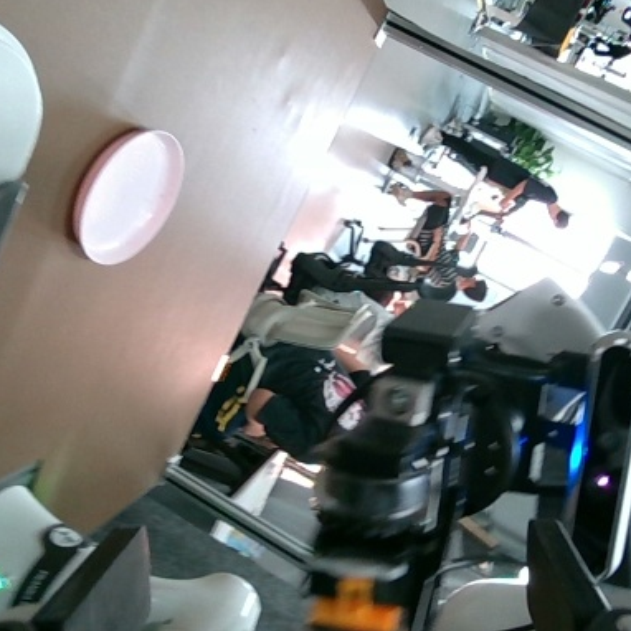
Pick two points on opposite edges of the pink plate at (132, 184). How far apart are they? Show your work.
Physical size ~ 18.4 cm
Opposite edges: (94, 259), (158, 131)
Apparent size = sqrt((158 - 94)**2 + (259 - 131)**2) = 143 px
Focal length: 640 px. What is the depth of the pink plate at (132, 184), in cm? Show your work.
Depth = focal length * physical size / apparent size = 640 * 18.4 / 143 = 82.3 cm
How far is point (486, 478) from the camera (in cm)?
36.6
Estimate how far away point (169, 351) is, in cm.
121.8
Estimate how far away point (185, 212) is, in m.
1.00
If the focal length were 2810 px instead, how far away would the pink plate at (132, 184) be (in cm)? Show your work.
Depth = focal length * physical size / apparent size = 2810 * 18.4 / 143 = 361.6 cm
